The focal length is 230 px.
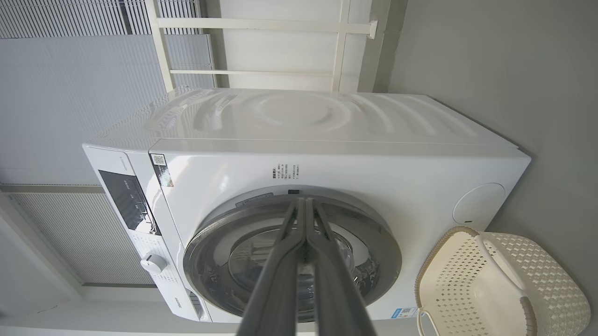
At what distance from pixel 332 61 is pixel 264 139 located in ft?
2.664

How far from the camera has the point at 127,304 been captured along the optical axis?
65.81 inches

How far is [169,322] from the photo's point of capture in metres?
1.591

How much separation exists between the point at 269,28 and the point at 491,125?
858mm

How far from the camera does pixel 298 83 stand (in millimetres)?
1105

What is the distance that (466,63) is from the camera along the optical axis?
0.575m

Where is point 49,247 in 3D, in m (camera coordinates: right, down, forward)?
(-1.818, 0.592, 1.556)

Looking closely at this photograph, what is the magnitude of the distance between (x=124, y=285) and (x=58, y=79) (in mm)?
1611

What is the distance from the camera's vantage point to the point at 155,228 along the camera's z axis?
1.509 ft

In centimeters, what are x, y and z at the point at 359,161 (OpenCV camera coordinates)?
(10.0, -0.8, 37.8)

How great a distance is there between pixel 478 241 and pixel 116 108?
1.485 metres

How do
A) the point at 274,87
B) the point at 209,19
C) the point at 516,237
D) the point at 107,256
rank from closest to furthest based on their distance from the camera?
the point at 516,237 < the point at 209,19 < the point at 274,87 < the point at 107,256

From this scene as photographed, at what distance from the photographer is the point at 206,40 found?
99.4 cm

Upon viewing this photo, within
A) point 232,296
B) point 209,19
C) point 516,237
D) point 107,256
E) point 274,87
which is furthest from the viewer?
point 107,256

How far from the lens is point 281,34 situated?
0.999 metres

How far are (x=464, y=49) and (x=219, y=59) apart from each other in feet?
3.093

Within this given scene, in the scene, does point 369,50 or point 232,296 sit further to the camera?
point 369,50

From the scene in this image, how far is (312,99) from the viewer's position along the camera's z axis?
618 mm

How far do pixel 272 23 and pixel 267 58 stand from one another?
0.491ft

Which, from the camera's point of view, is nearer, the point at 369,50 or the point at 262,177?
the point at 262,177

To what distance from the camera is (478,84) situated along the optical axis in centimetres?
53.4

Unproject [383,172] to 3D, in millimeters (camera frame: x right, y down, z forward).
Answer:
(146, 12, 391)

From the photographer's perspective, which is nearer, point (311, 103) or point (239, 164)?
point (239, 164)
